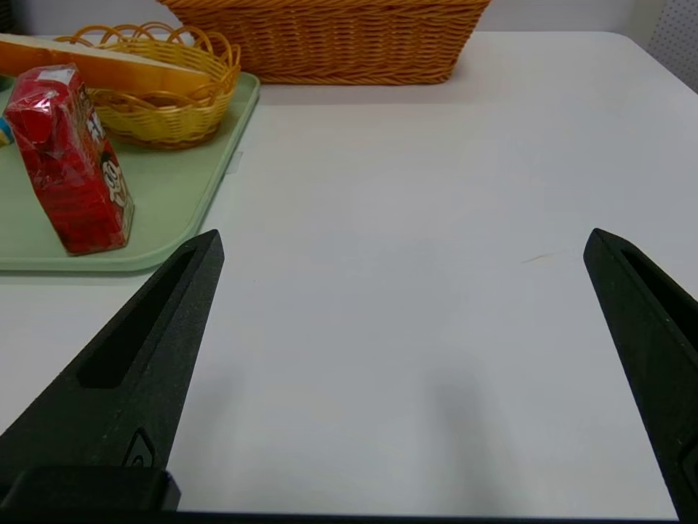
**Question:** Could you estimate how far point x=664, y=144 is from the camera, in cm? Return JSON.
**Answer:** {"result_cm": 35.1}

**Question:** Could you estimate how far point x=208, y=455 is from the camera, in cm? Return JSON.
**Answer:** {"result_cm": 17.8}

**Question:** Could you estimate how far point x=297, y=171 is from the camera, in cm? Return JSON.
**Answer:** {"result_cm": 33.3}

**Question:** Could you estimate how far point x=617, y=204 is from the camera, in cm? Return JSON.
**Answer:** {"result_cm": 29.2}

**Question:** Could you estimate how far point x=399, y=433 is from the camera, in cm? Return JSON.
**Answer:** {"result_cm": 18.1}

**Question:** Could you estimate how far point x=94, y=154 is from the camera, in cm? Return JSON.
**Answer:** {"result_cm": 24.9}

